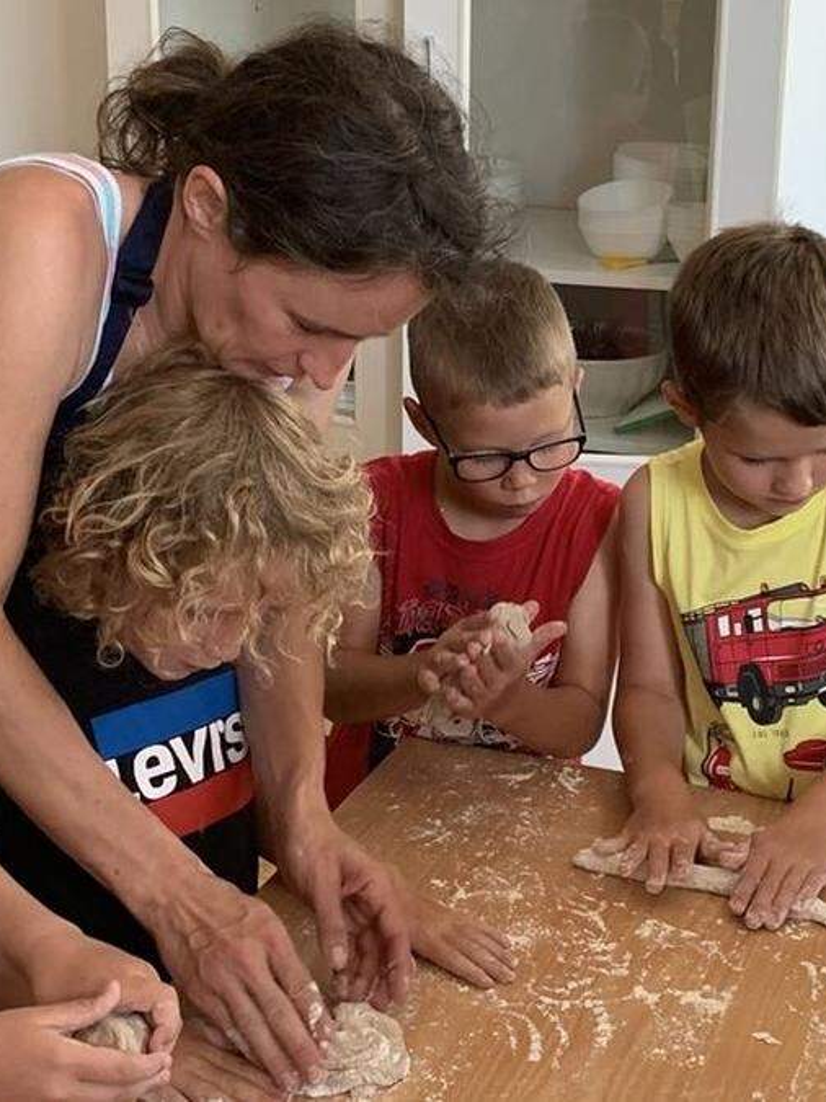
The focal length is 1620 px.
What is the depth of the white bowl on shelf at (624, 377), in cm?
294.5
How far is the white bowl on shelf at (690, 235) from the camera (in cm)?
283.2
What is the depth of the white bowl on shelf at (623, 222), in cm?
287.7
